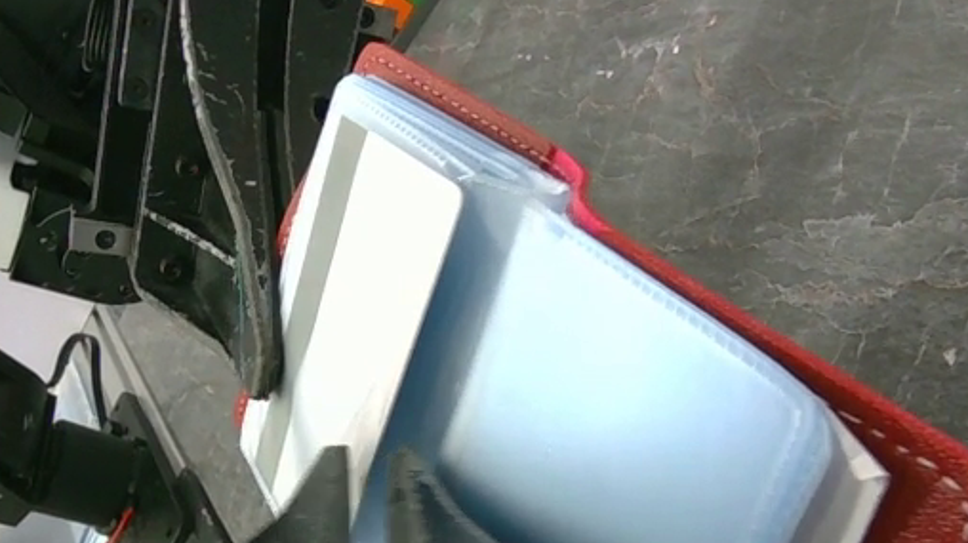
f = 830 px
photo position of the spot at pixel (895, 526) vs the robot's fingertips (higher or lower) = lower
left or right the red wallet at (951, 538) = right
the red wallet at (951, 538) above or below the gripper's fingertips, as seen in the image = below
